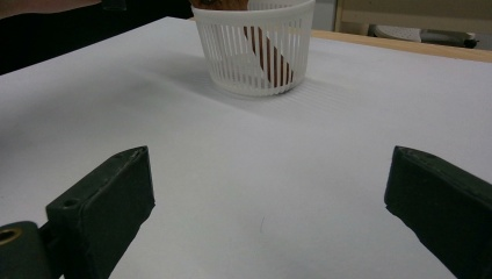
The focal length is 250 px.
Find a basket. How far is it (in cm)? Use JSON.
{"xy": [255, 38], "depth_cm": 25.0}
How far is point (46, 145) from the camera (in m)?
0.27
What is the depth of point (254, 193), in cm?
19.5
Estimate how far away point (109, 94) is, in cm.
34.8
